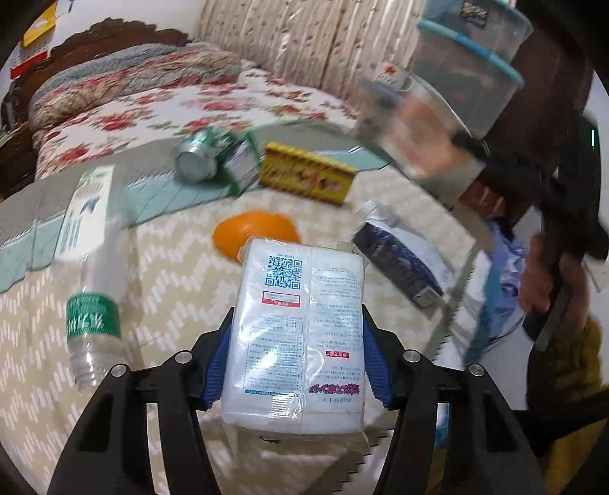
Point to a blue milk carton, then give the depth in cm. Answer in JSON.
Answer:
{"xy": [395, 259], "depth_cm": 24.5}

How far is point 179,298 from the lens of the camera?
0.169 metres

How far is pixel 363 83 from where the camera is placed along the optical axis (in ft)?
1.763

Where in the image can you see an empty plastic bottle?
[89,297]

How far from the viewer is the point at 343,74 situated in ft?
3.478

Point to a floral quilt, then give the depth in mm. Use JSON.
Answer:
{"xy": [160, 102], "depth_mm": 698}

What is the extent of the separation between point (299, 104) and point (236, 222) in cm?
103.7

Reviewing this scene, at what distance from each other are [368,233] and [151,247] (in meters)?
0.231

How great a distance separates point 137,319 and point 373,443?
0.207 meters

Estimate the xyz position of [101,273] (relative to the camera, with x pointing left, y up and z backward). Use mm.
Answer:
(123, -11, -107)

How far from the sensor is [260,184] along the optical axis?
30.6 centimetres

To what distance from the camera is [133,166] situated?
0.270 meters

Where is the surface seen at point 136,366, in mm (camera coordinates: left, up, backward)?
(115, -78, -122)

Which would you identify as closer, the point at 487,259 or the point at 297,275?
the point at 297,275

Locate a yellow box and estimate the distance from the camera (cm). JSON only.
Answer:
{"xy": [308, 177], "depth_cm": 29.3}

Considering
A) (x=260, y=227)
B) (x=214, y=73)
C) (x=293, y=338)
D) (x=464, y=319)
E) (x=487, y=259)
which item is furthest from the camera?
(x=214, y=73)

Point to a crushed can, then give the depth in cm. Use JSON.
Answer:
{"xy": [198, 162], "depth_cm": 24.9}

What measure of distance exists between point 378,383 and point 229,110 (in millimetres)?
925

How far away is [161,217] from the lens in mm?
219

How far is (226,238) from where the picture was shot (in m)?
0.208

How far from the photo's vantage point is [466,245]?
0.387m

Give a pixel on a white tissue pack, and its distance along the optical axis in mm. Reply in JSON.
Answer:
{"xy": [297, 323], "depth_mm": 99}

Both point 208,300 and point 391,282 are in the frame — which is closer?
point 208,300
